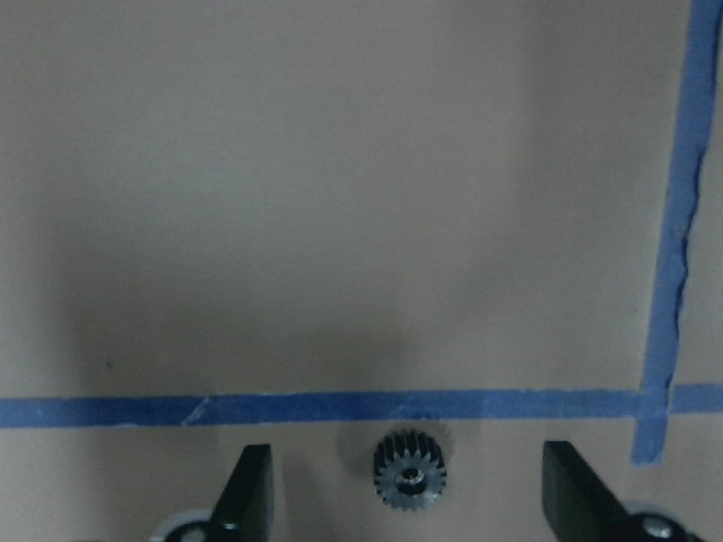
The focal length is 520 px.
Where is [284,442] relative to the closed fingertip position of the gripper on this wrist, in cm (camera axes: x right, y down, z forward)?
(-3.7, -0.5, 0.2)

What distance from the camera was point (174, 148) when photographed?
14.0cm

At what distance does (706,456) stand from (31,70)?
0.227 m

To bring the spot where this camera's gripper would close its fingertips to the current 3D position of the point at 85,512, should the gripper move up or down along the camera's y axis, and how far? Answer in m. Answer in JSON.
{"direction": "down", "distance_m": 0.020}

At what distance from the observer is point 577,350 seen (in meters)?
0.156

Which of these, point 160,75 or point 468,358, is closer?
point 160,75

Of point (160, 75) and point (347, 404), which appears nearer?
point (160, 75)

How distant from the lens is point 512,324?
154mm

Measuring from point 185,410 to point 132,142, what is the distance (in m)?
0.079

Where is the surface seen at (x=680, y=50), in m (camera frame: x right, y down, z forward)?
(0.082, -0.058, 0.136)

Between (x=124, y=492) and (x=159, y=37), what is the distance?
13.6cm

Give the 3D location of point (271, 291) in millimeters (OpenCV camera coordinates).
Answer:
(-27, 5, 151)

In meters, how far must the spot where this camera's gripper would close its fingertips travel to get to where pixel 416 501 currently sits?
0.012

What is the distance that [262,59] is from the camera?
135mm

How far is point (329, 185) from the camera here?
0.143 m

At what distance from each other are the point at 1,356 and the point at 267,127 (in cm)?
10.4

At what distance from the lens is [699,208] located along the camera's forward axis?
0.146 m

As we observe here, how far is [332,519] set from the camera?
0.170 metres

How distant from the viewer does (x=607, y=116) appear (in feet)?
0.458

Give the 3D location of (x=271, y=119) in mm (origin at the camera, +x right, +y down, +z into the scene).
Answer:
(-25, -41, 139)

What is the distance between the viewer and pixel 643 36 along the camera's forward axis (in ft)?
0.442

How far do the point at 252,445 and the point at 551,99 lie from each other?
4.89 inches

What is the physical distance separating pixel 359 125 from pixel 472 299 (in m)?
0.058

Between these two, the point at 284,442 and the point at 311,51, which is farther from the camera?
the point at 284,442

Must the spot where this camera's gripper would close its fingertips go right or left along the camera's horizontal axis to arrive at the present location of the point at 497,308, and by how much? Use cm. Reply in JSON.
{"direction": "right", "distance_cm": 2.6}
